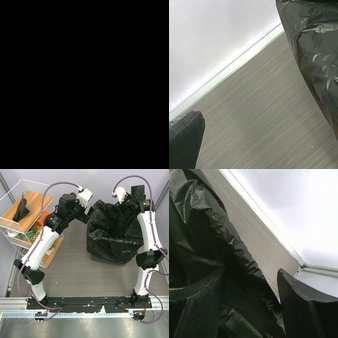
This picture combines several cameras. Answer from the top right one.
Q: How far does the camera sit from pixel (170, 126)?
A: Pixel (170, 126) sits about 11.7 centimetres away.
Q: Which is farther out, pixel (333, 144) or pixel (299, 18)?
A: Probably pixel (333, 144).
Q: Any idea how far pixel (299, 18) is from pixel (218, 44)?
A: Estimated: 39.8 centimetres.
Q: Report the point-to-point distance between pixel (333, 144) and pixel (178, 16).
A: That's roughly 39.2 centimetres.
